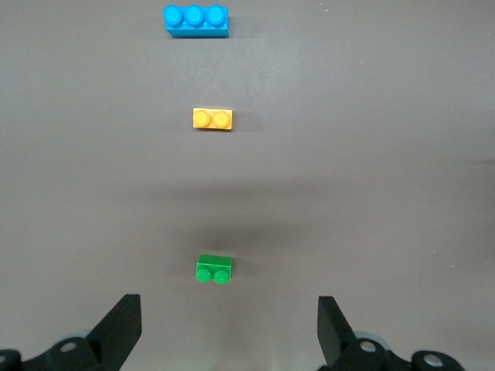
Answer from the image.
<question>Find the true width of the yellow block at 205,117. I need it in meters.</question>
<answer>approximately 0.031m</answer>
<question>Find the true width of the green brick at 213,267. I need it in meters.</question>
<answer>approximately 0.061m</answer>
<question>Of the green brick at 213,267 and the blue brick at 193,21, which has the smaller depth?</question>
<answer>the blue brick</answer>
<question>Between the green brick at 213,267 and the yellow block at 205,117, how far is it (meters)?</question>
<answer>approximately 0.261m</answer>
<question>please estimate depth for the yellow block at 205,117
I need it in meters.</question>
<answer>approximately 0.476m</answer>
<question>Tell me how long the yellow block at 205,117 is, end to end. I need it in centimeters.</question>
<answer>approximately 6.2cm</answer>
